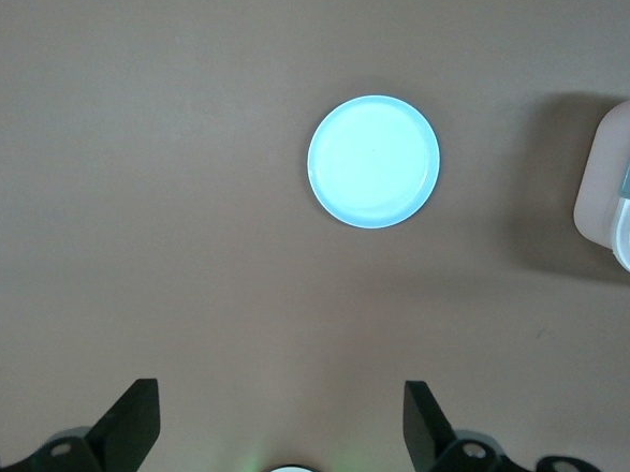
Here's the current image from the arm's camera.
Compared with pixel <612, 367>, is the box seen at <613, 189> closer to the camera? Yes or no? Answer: yes
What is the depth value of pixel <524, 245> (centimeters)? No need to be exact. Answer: 62 centimeters
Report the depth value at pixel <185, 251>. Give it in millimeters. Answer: 646 millimeters
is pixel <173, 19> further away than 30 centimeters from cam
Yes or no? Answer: yes
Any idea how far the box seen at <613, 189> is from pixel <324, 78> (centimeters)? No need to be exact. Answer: 39 centimeters
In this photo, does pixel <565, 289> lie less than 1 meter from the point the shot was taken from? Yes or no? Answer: yes
